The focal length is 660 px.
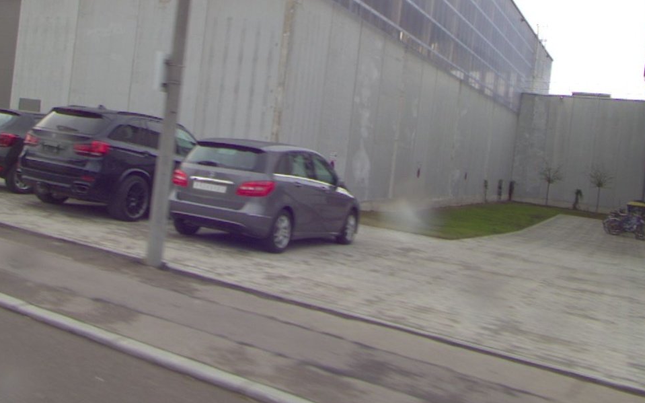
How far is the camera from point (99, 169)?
985cm

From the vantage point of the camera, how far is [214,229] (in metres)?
9.42

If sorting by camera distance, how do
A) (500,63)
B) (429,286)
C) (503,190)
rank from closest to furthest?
(429,286) < (500,63) < (503,190)

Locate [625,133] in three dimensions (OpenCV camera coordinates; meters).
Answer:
(21.48, -4.78, 49.60)

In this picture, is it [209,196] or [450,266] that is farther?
[450,266]

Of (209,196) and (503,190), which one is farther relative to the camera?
(503,190)

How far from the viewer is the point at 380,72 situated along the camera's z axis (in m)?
24.1

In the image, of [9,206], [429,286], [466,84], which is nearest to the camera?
[429,286]

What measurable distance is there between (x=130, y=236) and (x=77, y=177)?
59.9 inches

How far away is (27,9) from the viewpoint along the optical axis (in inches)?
866

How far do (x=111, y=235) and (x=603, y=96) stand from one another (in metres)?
51.8

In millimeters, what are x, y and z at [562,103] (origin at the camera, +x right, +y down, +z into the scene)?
(17789, -7079, 51119)

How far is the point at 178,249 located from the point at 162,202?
5.45 ft

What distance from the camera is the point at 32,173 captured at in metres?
10.0

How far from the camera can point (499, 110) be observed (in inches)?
1775

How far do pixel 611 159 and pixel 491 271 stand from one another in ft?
141

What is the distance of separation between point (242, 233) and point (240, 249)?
227 millimetres

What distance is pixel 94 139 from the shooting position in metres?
9.84

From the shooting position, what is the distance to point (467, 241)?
16400mm

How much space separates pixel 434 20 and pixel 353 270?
866 inches

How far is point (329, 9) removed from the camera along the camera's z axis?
64.0ft

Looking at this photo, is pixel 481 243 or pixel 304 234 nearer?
pixel 304 234

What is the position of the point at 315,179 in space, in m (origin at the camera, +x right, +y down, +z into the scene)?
(-0.13, -0.33, 10.62)
